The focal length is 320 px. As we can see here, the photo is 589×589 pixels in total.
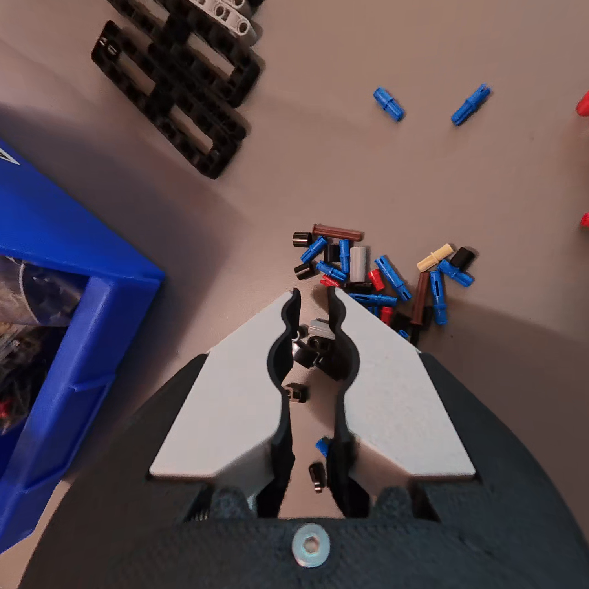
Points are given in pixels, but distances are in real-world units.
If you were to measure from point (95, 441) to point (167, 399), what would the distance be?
195mm

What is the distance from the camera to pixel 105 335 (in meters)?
0.15

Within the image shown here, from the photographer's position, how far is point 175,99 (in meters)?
0.18

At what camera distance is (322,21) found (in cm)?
16.2

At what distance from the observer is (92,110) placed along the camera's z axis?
214 millimetres

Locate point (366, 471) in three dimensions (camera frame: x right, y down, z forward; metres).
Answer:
(0.016, 0.039, 0.064)

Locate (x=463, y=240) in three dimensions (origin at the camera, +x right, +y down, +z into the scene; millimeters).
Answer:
(76, -23, 139)

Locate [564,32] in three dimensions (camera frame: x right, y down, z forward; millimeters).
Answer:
(105, -100, 127)

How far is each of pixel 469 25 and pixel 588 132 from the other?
2.57 inches

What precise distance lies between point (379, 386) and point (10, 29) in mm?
323

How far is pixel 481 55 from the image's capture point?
0.450 ft

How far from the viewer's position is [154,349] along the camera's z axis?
0.20 meters

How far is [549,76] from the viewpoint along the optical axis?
0.421ft

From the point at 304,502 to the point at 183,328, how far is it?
12.3 cm

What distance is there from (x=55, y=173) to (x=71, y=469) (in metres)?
0.21

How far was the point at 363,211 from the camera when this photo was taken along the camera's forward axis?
0.15 m

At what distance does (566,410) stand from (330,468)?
11.2 centimetres

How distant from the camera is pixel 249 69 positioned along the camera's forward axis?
168 millimetres
